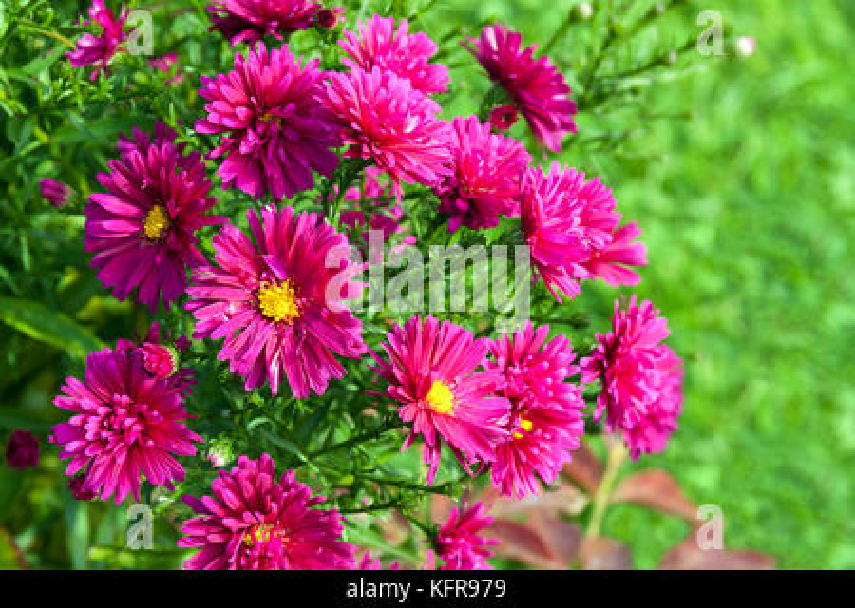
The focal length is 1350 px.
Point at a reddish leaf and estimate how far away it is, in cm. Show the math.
Position in the image: (713, 559)
Edges: (664, 557), (774, 561)
Size in the image = sqrt((774 - 664)**2 + (561 - 557)**2) = 110 px
Real size ~ 3.1 cm
Depth = focal length * real size / size in the image = 1350 * 3.1 / 110 = 38.0 cm
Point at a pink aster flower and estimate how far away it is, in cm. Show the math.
Position in the image: (280, 301)
Edges: (251, 211), (308, 394)
Size in the image = sqrt((308 - 251)**2 + (394 - 211)**2) = 192 px
Real size ~ 3.8 cm
Depth = focal length * real size / size in the image = 1350 * 3.8 / 192 = 26.7 cm
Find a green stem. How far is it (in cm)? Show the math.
Position in the image: (607, 487)
Edges: (589, 536), (620, 441)
Size in the image = sqrt((620 - 589)**2 + (536 - 441)**2) = 100 px
Real size ~ 3.0 cm
Depth = focal length * real size / size in the image = 1350 * 3.0 / 100 = 40.5 cm
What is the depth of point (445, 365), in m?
0.27
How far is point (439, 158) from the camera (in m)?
0.27
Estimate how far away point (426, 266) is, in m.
0.29
